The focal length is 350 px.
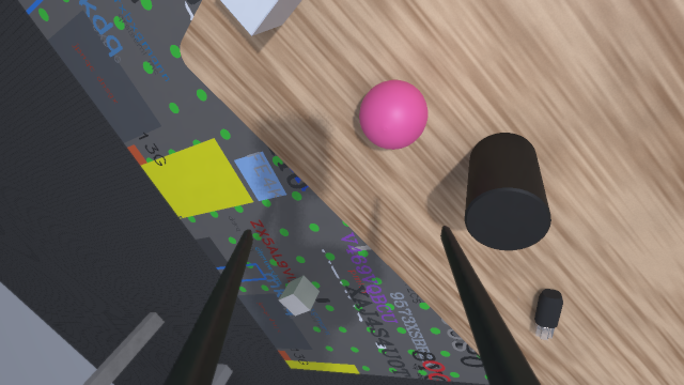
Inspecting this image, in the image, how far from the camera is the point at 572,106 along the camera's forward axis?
190 mm

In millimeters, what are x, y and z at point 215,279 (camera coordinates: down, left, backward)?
(504, 732, -2016)

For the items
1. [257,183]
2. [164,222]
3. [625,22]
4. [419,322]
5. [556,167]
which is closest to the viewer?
[625,22]

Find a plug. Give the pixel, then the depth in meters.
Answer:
(547,313), 0.258 meters

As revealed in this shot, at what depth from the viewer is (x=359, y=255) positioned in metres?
0.309

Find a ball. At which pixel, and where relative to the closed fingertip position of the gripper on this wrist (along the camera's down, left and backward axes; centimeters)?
(393, 114), offset (-5.5, -2.6, -6.7)

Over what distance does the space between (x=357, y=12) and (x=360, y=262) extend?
7.96 inches

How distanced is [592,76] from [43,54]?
1.981 m

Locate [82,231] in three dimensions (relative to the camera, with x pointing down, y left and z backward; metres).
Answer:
(0.249, 1.652, -2.223)

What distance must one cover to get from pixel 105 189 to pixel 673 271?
2.233 m

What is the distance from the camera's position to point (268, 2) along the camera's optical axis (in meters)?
0.175

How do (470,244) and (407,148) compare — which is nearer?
(407,148)

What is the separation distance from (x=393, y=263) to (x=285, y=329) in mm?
197

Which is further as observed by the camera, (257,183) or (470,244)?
(257,183)

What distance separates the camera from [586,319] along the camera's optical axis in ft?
0.866

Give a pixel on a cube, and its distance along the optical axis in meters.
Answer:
(299, 295), 0.337 meters

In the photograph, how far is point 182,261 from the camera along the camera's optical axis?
202.7 centimetres

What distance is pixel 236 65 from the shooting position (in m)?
0.244

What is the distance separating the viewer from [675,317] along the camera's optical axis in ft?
0.782

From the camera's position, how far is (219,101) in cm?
26.8

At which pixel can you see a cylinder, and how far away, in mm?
(506, 194), 161 mm
